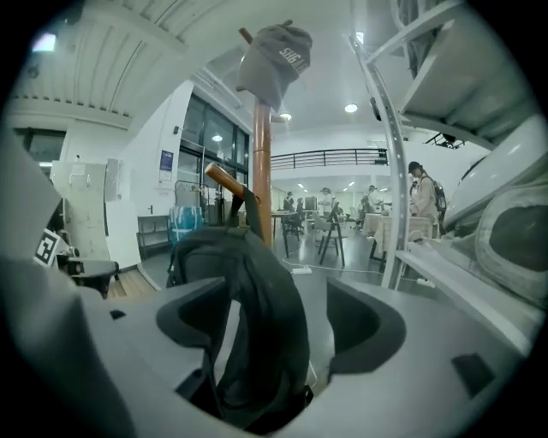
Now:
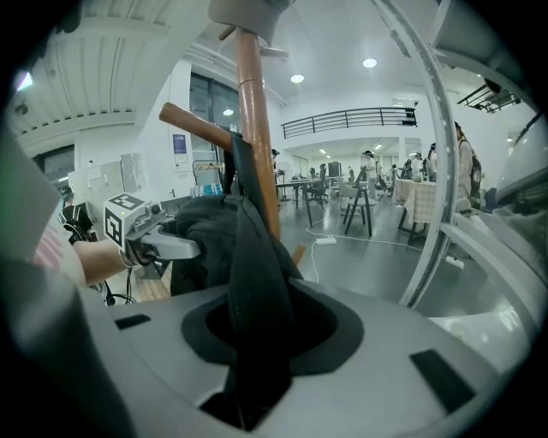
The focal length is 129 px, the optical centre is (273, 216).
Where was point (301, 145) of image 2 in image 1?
[282, 179]
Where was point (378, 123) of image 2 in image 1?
[352, 162]
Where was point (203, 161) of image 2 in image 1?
[186, 182]
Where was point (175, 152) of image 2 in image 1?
[160, 168]
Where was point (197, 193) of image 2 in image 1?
[176, 214]
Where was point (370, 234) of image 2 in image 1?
[343, 264]
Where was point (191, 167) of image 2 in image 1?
[173, 186]
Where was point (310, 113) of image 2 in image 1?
[292, 150]
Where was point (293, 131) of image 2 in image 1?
[275, 165]
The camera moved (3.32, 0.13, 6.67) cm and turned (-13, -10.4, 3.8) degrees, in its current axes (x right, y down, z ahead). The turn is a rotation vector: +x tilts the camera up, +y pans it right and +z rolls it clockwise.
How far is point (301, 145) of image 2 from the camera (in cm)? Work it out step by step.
Same point in image 1: (282, 179)
Lens distortion: too large to triangulate
Depth by eye ≈ 509.2 cm
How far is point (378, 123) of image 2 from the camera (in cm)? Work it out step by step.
Same point in image 1: (352, 162)
Lens distortion: too large to triangulate
Depth by eye ≈ 332.0 cm
